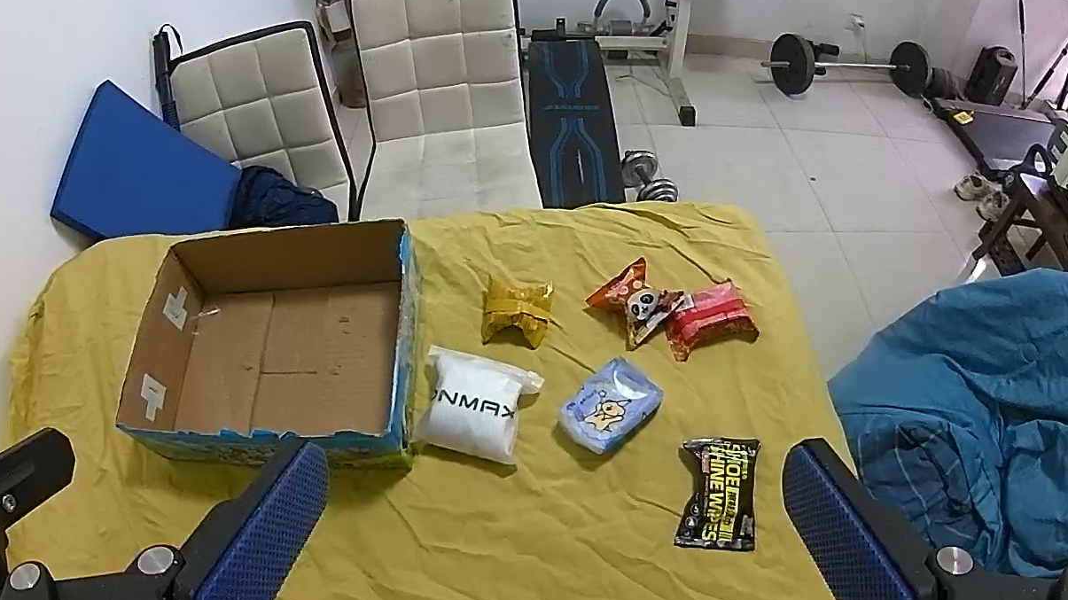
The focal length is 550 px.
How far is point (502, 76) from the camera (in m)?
1.236
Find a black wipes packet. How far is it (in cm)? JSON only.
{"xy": [720, 493], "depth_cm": 48.8}
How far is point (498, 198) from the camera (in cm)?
117.3
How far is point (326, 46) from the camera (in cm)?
192.8
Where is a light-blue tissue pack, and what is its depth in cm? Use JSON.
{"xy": [611, 407], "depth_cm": 53.3}
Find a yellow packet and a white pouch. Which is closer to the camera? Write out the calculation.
Yellow packet: pixel (518, 308), depth ≈ 60.3 cm
White pouch: pixel (473, 407), depth ≈ 51.9 cm
Comparison: 51.9 < 60.3
Answer: white pouch
